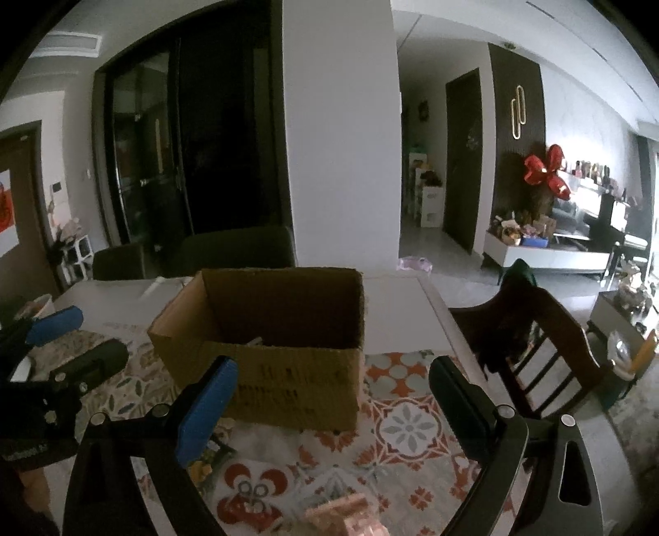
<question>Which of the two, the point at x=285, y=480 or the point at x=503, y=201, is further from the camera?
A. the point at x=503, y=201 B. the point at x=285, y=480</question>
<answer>A. the point at x=503, y=201</answer>
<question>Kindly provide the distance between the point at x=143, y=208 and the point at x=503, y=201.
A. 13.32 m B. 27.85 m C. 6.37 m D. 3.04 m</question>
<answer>D. 3.04 m</answer>
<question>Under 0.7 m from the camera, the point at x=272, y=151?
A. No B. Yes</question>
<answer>A. No</answer>
